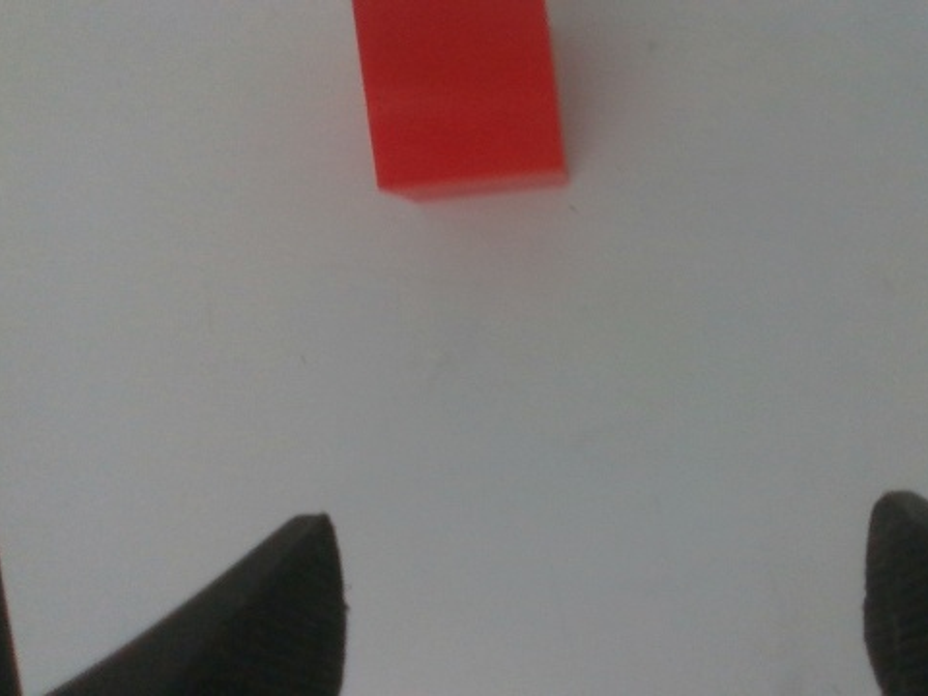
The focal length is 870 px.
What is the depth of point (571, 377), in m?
0.284
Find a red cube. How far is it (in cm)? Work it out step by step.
Location: (457, 58)
Edge pixels: (369, 102), (553, 80)
Size in pixels = sqrt((553 - 369)^2 + (102 - 80)^2) = 185 px
Actual size: about 4.9 cm
Distance = focal length * actual size / size in pixels = 870 * 4.9 / 185 = 23.0 cm
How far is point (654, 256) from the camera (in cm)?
28.1
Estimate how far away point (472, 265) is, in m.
0.281
